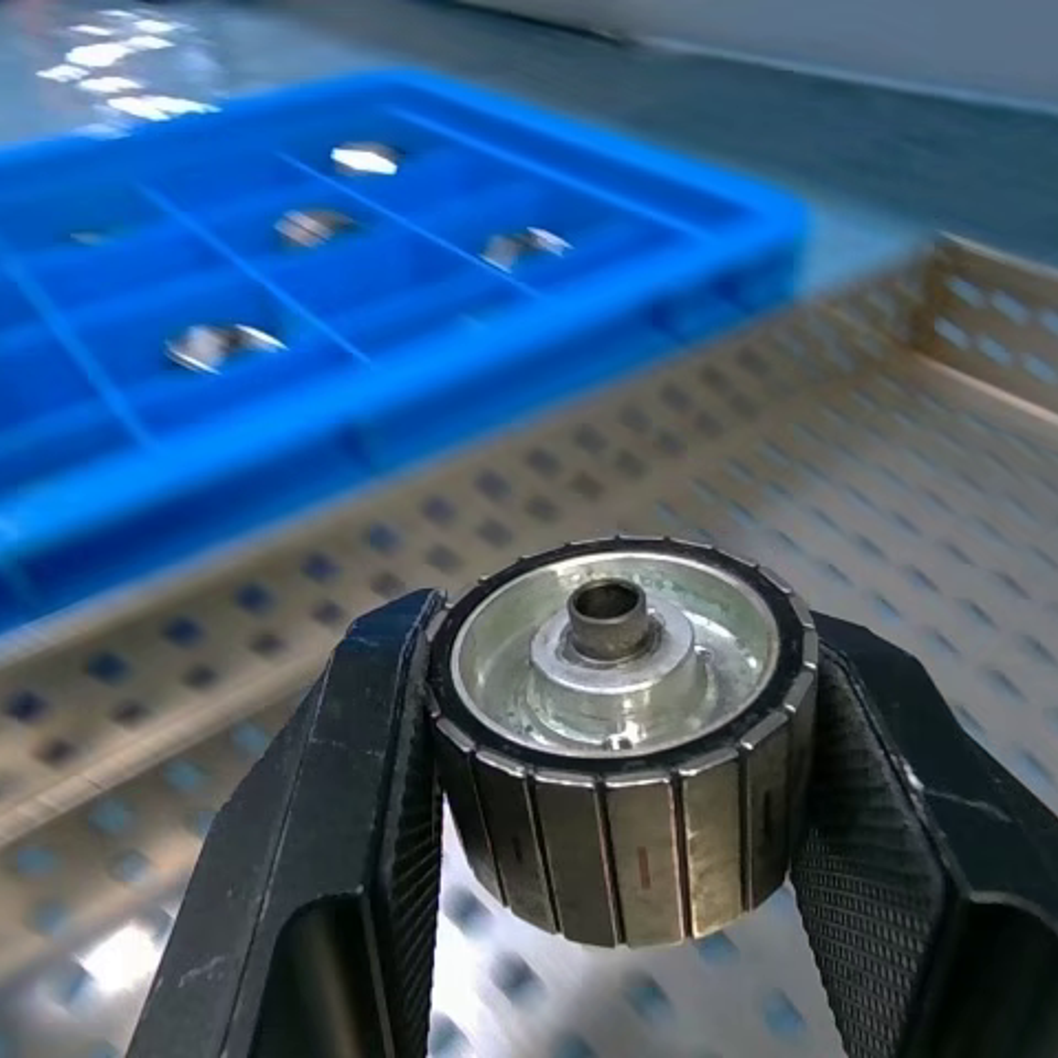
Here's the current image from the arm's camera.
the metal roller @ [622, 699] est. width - 3.1cm
